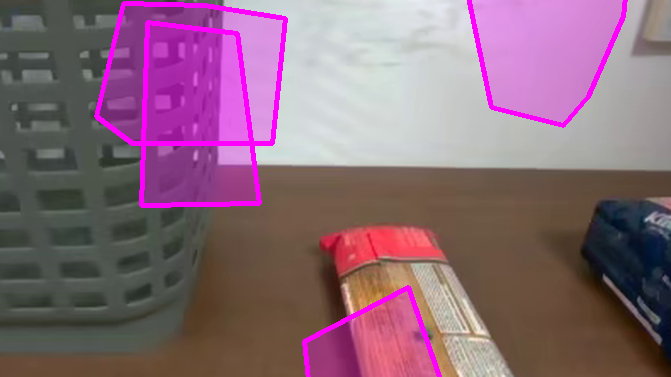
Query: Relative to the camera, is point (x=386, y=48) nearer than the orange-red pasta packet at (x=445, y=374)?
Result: no
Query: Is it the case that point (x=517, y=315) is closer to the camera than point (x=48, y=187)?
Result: no
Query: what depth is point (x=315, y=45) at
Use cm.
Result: Its depth is about 57.7 cm.
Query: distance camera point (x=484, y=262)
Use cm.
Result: Its depth is about 46.2 cm.
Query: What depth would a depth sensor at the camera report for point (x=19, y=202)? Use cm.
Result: I'd estimate 26.7 cm.
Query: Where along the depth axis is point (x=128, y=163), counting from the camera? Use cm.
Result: 27.1 cm, roughly.
